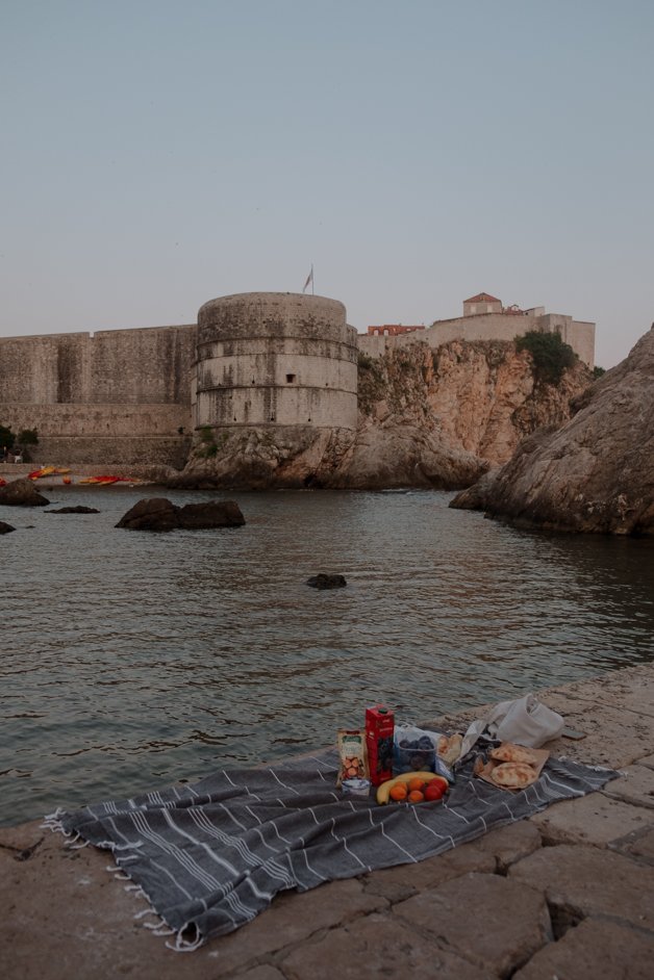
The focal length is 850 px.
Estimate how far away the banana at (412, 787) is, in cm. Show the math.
Edge pixels: (376, 790), (449, 786)
Real size: about 35.0 cm
Apparent size = sqrt((449 - 376)^2 + (790 - 786)^2) = 73 px
Depth = focal length * real size / apparent size = 850 * 35.0 / 73 = 407.5 cm
